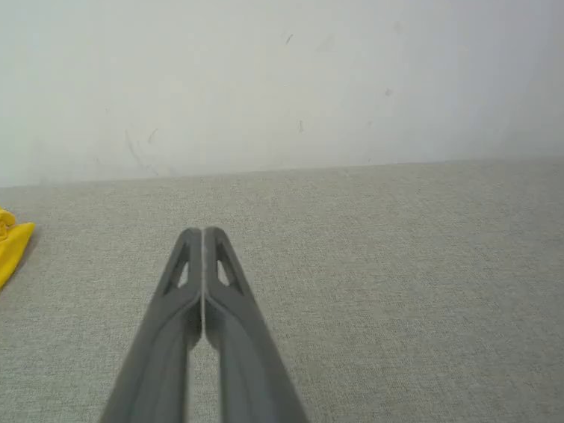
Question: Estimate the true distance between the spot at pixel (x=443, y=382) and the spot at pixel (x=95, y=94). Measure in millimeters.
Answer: Roughly 511 mm.

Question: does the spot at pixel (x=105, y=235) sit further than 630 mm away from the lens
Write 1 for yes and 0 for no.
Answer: 0

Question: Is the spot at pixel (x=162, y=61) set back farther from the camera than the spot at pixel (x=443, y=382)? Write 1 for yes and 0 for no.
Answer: 1

